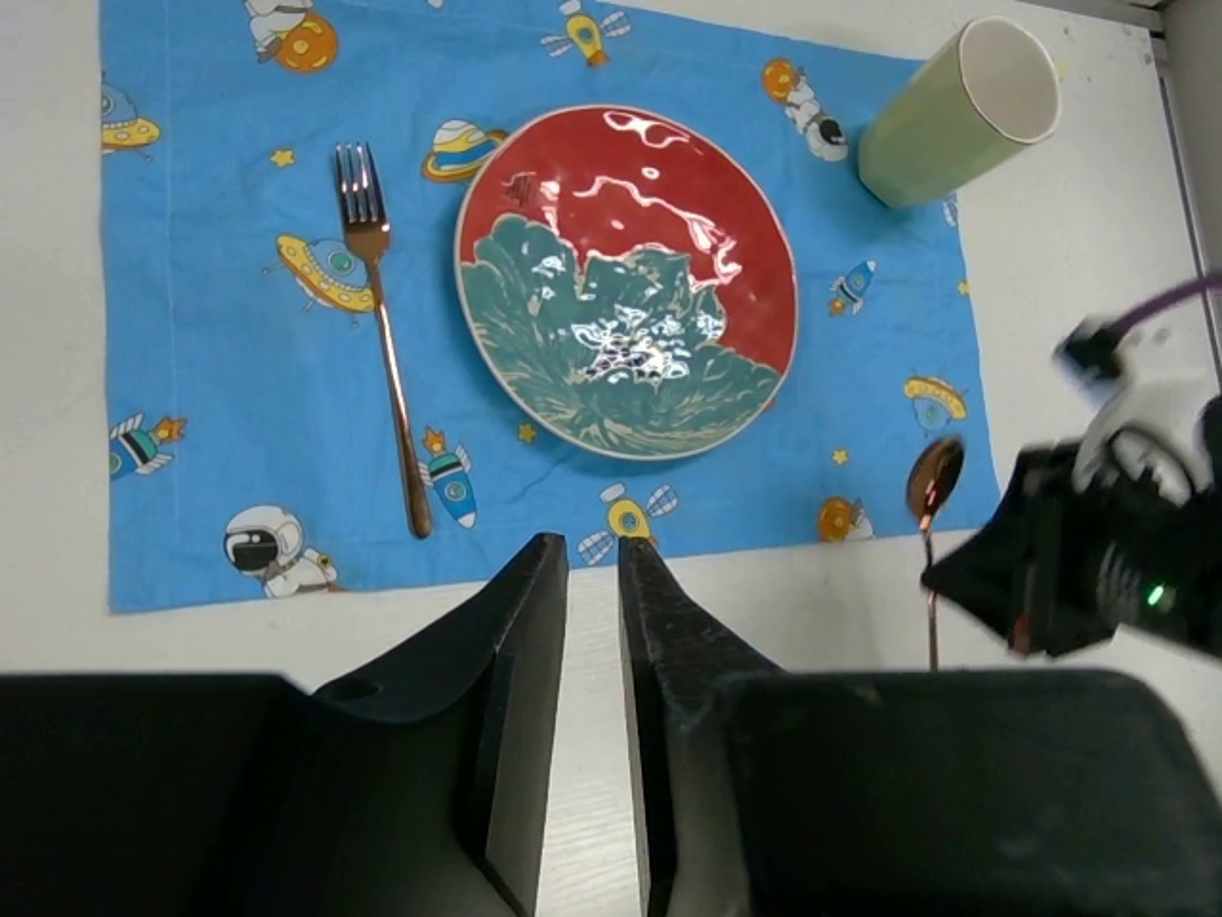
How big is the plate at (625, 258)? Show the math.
Physical size ≈ 21.3 cm
Edge pixels: (516, 134), (738, 431)
Apparent size = √((738 - 516)² + (431 - 134)²) = 371 px
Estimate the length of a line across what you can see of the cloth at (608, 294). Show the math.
Physical size ≈ 54.9 cm
Edge pixels: (107, 306), (966, 287)
Apparent size = √((966 - 107)² + (306 - 287)²) = 859 px
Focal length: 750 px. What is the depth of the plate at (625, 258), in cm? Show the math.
Depth = focal length · physical size / apparent size = 750 · 21.3 / 371 = 43.1 cm
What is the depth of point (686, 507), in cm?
45.2
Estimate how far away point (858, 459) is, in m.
0.502
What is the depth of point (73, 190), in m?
0.359
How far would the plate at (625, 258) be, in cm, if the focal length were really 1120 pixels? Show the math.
Depth = focal length · physical size / apparent size = 1120 · 21.3 / 371 = 64.3 cm
